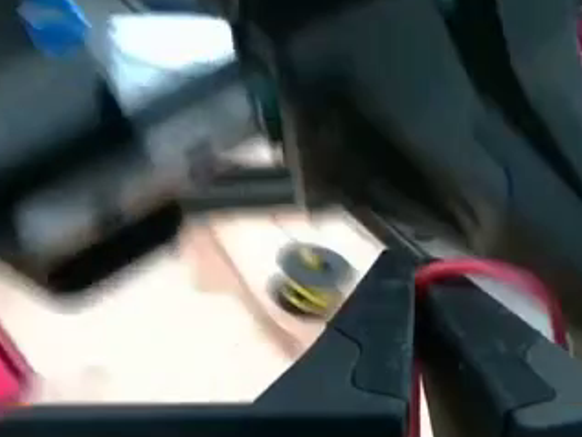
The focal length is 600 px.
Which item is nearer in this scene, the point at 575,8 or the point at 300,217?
the point at 575,8

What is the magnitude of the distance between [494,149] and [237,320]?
1.352 feet

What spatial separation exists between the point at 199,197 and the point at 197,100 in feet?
1.658

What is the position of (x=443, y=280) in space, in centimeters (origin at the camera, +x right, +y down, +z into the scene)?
(2.4, 1.0, 9.1)

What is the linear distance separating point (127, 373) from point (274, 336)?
115 millimetres

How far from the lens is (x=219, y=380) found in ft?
1.430

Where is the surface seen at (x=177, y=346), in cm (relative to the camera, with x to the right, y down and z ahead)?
(-8.2, 9.3, 45.7)

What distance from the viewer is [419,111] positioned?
4.04 inches

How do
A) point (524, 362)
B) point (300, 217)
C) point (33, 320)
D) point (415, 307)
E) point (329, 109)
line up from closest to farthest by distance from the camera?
point (524, 362), point (415, 307), point (329, 109), point (33, 320), point (300, 217)

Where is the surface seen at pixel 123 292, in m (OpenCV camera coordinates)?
(-0.132, 0.058, 0.499)

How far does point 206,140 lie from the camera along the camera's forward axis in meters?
0.122

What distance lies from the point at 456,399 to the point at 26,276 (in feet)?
0.270

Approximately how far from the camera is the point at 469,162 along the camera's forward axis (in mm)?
102

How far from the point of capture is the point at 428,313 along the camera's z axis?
3.46 inches

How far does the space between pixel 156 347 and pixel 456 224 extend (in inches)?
14.64

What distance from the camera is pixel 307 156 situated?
11.8 centimetres

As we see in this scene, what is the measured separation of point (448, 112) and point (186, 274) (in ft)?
1.488

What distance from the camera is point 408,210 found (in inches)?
5.03

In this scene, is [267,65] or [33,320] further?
[33,320]

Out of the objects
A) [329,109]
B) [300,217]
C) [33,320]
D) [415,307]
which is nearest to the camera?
[415,307]

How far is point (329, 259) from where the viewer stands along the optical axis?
1.757ft

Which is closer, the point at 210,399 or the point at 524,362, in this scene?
the point at 524,362

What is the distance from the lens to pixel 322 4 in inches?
4.33
